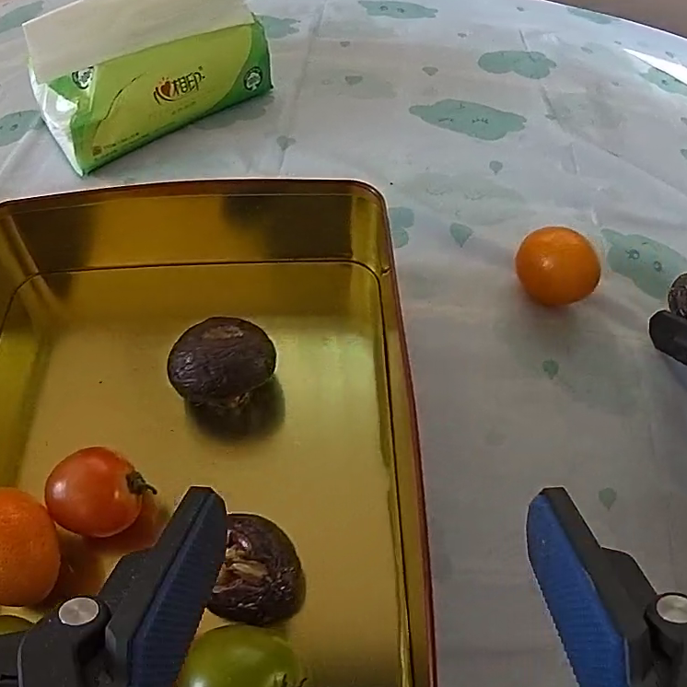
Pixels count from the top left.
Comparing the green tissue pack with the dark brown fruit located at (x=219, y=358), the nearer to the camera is the dark brown fruit.
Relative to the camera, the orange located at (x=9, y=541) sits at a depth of 0.141 m.
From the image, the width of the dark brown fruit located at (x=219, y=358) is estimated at 0.037 m.
